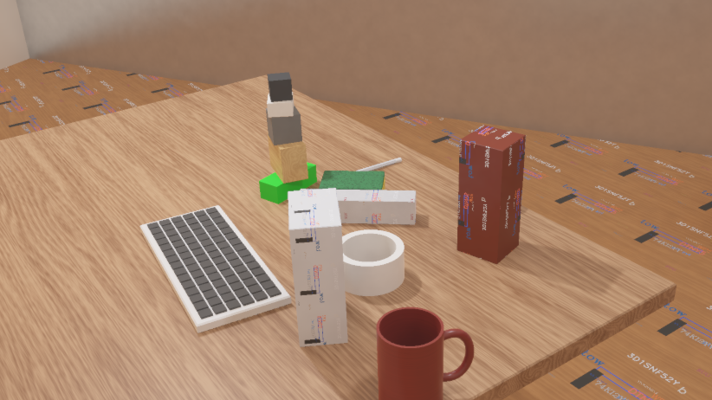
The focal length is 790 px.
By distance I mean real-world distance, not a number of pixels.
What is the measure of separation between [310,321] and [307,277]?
6.4cm

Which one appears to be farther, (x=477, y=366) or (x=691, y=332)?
(x=691, y=332)

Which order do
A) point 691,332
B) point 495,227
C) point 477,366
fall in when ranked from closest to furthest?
point 477,366, point 495,227, point 691,332

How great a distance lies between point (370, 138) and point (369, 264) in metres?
0.536

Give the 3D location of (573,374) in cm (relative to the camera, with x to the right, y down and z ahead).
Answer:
(54.7, 43.8, 197.5)

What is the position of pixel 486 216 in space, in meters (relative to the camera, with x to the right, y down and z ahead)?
(0.183, 0.022, 1.104)

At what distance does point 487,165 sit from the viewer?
106.9cm

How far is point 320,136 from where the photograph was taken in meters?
1.564

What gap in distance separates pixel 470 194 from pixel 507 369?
275mm

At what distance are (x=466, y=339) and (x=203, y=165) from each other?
75.8 cm

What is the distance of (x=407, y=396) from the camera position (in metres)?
0.840

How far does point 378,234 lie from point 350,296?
4.11 inches

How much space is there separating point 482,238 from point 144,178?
64.3 centimetres

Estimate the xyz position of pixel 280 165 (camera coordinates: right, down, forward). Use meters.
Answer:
(-0.125, -0.056, 1.305)

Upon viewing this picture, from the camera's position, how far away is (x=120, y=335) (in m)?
1.016

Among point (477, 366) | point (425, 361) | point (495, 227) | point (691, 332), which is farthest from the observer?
point (691, 332)

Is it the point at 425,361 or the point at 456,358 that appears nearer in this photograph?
the point at 425,361

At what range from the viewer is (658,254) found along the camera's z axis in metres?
2.451

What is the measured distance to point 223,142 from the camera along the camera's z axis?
1555mm

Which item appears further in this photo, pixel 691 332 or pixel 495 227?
pixel 691 332

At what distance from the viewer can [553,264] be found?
3.680ft

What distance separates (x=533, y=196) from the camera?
2.823 m

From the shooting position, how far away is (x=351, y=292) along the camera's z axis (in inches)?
42.40
